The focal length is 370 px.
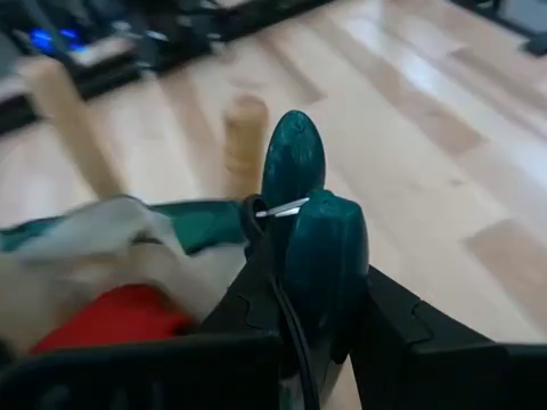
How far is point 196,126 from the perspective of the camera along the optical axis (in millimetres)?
443

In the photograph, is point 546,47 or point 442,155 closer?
point 442,155

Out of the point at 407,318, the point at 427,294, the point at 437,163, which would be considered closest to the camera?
the point at 407,318

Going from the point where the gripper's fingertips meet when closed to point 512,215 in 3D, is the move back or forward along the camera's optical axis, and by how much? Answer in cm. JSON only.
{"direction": "forward", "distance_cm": 16.5}

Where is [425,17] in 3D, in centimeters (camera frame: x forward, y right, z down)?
(48.2, 20.4, -25.1)

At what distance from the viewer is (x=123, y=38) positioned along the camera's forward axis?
2.065 feet

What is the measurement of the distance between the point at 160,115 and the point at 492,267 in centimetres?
40.6

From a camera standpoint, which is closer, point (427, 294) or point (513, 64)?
point (427, 294)

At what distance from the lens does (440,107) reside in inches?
14.46

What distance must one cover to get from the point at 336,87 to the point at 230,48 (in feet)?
0.66

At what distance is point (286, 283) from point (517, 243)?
9.96 inches

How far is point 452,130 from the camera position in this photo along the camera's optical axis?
34.4 cm

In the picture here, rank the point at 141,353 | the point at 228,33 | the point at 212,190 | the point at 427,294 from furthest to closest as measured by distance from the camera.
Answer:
the point at 228,33 > the point at 212,190 > the point at 427,294 > the point at 141,353

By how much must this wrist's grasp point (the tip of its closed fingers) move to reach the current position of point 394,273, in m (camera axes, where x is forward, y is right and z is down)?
(0.159, 0.074, 0.031)

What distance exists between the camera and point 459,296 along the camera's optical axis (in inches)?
9.67

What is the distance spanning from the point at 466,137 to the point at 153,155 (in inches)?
13.03

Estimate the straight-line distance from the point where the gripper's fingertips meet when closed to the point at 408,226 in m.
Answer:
0.20

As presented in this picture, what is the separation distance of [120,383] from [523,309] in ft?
0.88

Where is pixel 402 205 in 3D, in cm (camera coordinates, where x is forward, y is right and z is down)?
(30.4, 10.9, 0.0)

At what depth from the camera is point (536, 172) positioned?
29.2 cm

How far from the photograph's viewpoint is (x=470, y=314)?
23.6cm

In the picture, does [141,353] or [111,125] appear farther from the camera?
[111,125]

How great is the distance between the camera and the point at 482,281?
0.25 metres

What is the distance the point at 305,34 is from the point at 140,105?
249 millimetres

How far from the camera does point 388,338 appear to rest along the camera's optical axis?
0.207 feet

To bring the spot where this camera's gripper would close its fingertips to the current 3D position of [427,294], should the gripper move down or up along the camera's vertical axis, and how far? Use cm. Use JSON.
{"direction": "down", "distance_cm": 4.3}

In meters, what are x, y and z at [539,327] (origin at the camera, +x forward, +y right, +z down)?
(0.221, 0.168, 0.077)
